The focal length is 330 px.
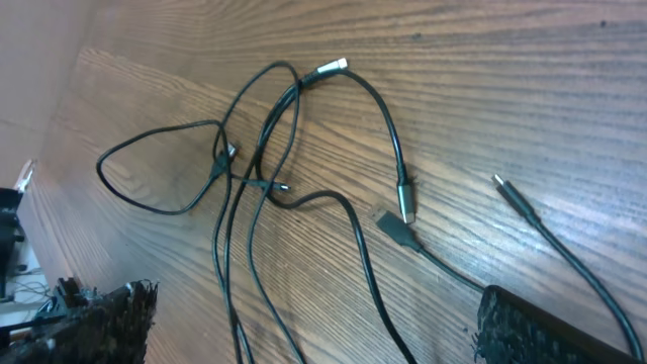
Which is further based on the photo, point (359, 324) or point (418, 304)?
point (359, 324)

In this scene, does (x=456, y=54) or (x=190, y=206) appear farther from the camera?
(x=190, y=206)

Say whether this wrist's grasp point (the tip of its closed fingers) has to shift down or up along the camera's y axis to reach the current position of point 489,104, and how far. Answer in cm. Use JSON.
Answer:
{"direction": "up", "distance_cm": 8.7}

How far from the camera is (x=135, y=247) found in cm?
44.2

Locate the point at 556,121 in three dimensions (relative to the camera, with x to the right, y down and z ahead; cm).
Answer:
(14.6, -3.6, 20.2)

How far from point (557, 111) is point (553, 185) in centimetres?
4.7

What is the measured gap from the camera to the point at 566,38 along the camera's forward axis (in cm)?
20.8

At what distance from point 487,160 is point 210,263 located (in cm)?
28.5

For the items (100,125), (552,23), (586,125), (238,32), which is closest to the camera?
(586,125)

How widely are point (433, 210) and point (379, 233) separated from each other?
0.044 meters

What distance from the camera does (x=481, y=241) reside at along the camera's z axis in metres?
0.211

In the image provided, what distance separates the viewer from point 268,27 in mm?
379

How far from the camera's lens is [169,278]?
15.19 inches

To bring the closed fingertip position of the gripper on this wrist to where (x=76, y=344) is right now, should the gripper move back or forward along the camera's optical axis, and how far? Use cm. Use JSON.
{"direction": "back", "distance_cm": 2.8}

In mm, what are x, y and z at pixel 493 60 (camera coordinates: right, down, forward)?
(122, -85, 230)

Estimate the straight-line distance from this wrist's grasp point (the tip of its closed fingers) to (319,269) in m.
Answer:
0.184

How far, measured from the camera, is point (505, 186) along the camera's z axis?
201mm

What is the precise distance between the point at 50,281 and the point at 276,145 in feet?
1.786

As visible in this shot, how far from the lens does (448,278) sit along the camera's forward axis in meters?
0.218

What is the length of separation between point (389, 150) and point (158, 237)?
1.052 feet

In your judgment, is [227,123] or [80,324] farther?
[227,123]

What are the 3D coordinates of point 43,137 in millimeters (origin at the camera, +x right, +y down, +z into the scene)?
(-648, -101, 760)

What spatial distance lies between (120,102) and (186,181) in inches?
10.91

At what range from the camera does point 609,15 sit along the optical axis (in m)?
0.198

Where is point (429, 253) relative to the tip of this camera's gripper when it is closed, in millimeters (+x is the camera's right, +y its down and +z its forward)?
(73, 14, 125)

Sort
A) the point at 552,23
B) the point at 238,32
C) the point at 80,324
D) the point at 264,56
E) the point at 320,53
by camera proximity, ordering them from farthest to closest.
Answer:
the point at 238,32 → the point at 264,56 → the point at 320,53 → the point at 552,23 → the point at 80,324

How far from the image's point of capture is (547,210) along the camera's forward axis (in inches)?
7.67
